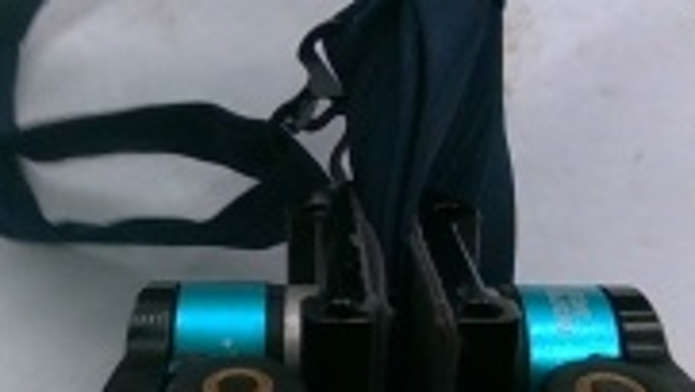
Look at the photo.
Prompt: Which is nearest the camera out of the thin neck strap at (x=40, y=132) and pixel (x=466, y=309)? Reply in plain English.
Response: That's pixel (x=466, y=309).

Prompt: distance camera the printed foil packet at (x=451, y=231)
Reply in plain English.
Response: I can't find the printed foil packet in this picture.

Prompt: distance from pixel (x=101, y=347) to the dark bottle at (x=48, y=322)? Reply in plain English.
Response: This image doesn't seem to have a dark bottle in it.

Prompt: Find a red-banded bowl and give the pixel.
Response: I don't see a red-banded bowl.

